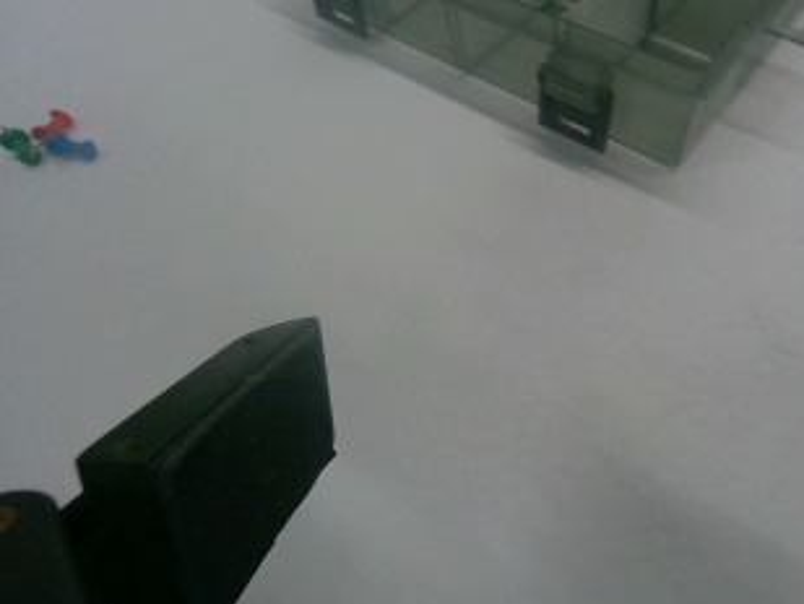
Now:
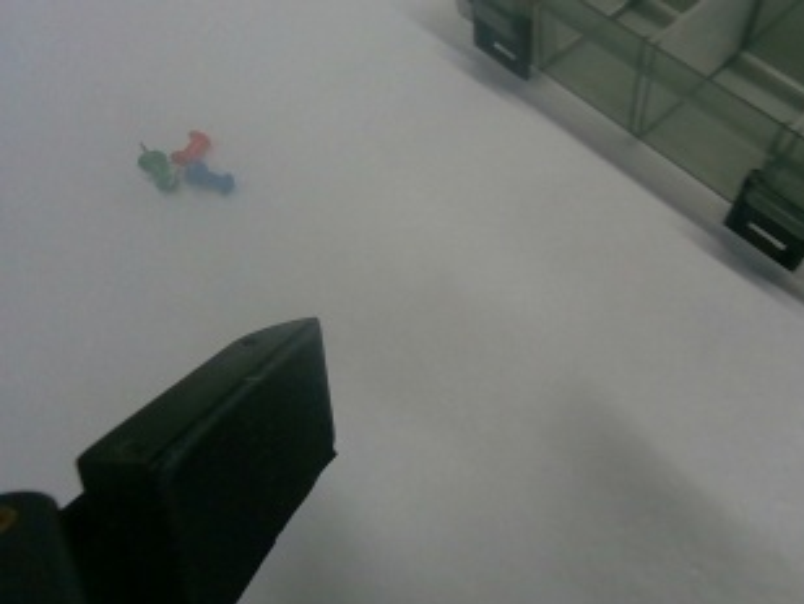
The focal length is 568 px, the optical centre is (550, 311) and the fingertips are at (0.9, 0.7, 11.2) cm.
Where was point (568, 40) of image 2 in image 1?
[403, 4]
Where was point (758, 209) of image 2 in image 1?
[558, 99]
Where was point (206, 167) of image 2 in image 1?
[68, 139]
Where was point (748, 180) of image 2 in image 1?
[540, 74]
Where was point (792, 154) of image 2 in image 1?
[570, 41]
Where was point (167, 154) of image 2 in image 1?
[28, 131]
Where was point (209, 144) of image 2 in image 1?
[71, 120]
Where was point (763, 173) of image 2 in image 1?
[550, 63]
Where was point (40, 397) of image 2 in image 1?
out of view
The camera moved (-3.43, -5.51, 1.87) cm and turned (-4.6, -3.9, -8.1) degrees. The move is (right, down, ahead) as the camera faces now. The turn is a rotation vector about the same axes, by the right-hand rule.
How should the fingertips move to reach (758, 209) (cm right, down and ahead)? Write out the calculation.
Match in image 1: (558, 99)
Lens distortion: small
Corrected for the turn = (558, 99) rotated by (4.6, 3.9, 8.1) degrees = (632, 50)
Shift in y = 50 − 209 = -159 px
Pixels from centre = 50 − 311 = -261 px
Depth = (focal length × move down − pixels from centre × move ahead) ÷ shift = (568 × (-5.51) − (-261) × 1.87) ÷ (-159) = (-3129.68 − (-488.07)) ÷ (-159) = -2641.61 ÷ (-159) = 16.6 cm
Right of the camera = (x − centre x) × depth ÷ focal length = (758 − 550) × 16.6 ÷ 568 = 6.1 cm
Down from the camera = (y − centre y) × depth ÷ focal length = (209 − 311) × 16.6 ÷ 568 = -3.0 cm
Offset = (right, down, depth) − fingertips = (6.1, -3.0, 16.6) − (0.9, 0.7, 11.2) = (5.2, -3.7, 5.4) cm
If I closed now, would that point be between the fingertips? no
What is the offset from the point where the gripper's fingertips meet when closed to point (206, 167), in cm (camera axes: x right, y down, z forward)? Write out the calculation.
Match in image 1: (68, 139)
Lens distortion: small
Corrected for the turn = (68, 139) rotated by (4.6, 3.9, 8.1) degrees = (148, 35)
Shift in y = 35 − 167 = -132 px
Pixels from centre = 35 − 311 = -276 px
Depth = (focal length × move down − pixels from centre × move ahead) ÷ shift = (568 × (-5.51) − (-276) × 1.87) ÷ (-132) = (-3129.68 − (-516.12)) ÷ (-132) = -2613.56 ÷ (-132) = 19.8 cm
Right of the camera = (x − centre x) × depth ÷ focal length = (206 − 550) × 19.8 ÷ 568 = -12.0 cm
Down from the camera = (y − centre y) × depth ÷ focal length = (167 − 311) × 19.8 ÷ 568 = -5.0 cm
Offset = (right, down, depth) − fingertips = (-12.0, -5.0, 19.8) − (0.9, 0.7, 11.2) = (-12.9, -5.7, 8.6) cm
If I closed now, would that point be between the fingertips? no
